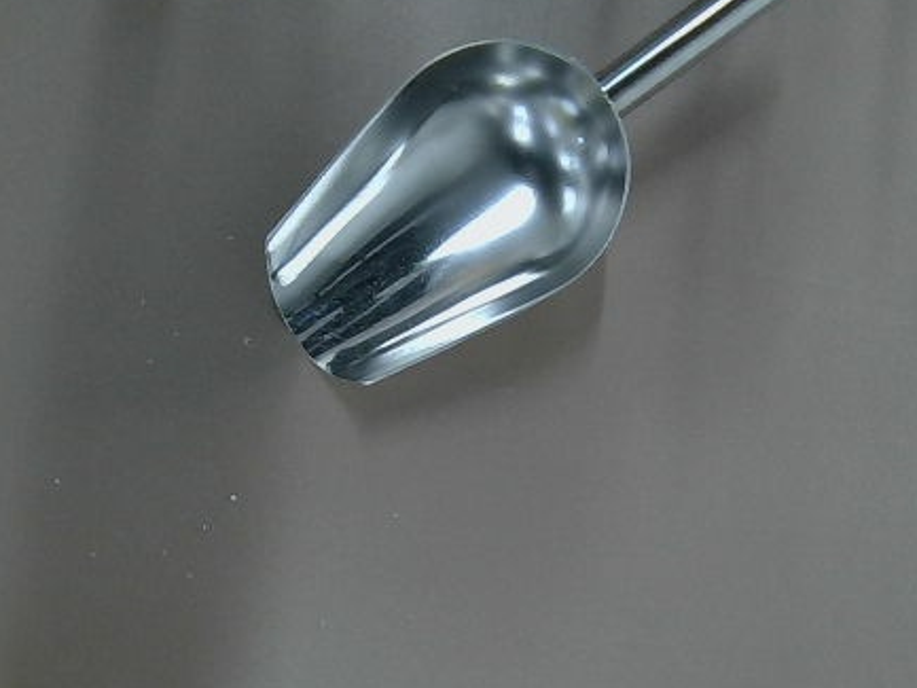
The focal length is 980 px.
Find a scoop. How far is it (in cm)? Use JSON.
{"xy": [452, 202], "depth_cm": 37.5}
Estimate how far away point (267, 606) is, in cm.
39.3
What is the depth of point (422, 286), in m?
0.378
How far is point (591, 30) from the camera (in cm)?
40.8
